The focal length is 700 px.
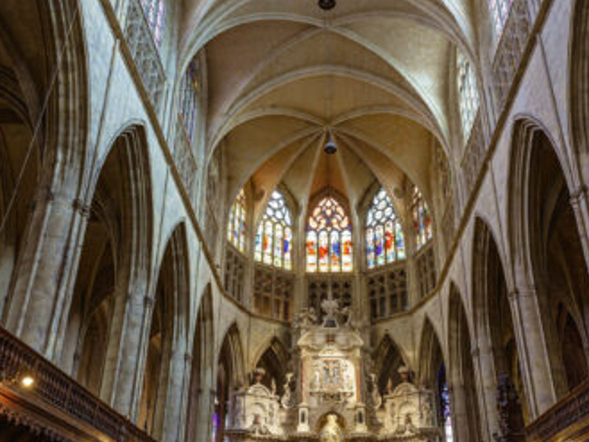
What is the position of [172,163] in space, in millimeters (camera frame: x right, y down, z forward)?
(-3354, -1608, 19446)

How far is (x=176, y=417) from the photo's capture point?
20.5 metres

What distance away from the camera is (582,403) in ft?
38.9

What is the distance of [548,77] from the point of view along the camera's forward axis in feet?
45.4

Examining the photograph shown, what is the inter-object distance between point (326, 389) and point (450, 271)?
633 cm

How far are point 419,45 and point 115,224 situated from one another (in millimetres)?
12330

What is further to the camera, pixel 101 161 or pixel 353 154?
pixel 353 154

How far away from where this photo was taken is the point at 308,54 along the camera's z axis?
83.7ft

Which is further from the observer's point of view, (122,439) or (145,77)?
(145,77)

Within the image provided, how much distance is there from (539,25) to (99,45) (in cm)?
897

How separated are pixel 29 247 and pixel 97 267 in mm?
11317

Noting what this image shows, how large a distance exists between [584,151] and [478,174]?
6970 millimetres

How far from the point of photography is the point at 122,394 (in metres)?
15.6

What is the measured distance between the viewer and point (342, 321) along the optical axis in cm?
2778

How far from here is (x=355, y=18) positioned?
77.1 ft

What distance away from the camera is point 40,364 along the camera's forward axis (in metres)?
10.3

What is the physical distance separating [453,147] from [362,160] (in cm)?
795

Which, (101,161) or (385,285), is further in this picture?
(385,285)

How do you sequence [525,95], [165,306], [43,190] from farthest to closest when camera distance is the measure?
[165,306] → [525,95] → [43,190]

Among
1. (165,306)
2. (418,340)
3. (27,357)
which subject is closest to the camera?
(27,357)

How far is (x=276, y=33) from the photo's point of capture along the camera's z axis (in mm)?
24452

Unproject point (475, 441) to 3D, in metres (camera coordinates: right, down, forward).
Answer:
(6.05, 7.31, 23.33)

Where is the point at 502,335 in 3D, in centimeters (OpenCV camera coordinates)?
(653, 357, 2175)
